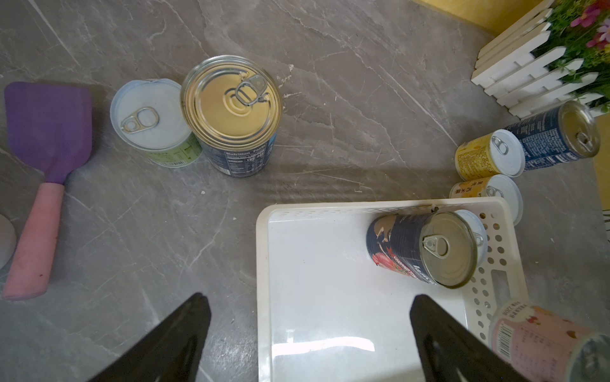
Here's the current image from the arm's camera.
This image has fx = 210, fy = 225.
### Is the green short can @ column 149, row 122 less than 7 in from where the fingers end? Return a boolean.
False

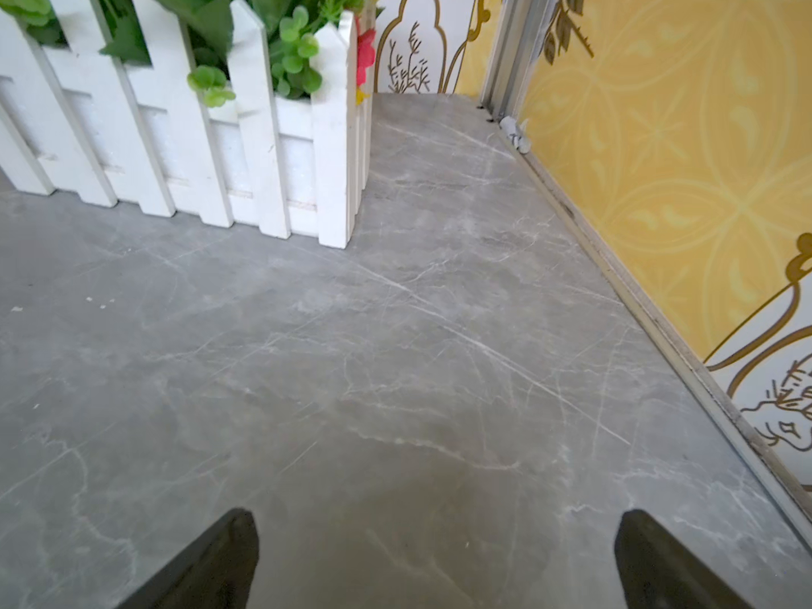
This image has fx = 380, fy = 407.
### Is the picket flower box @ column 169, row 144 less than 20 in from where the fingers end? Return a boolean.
True

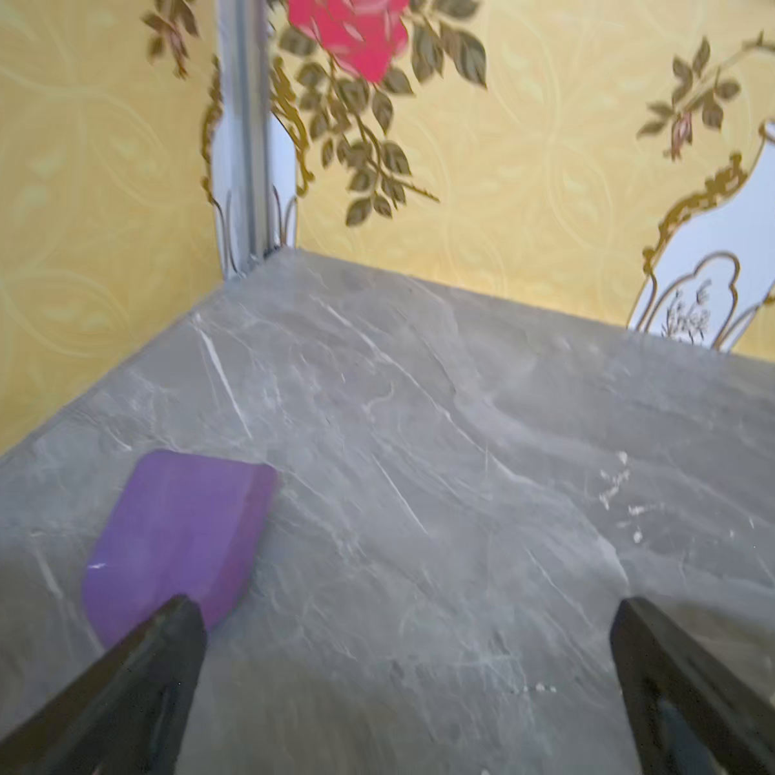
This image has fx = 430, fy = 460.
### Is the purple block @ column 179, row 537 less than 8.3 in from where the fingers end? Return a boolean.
True

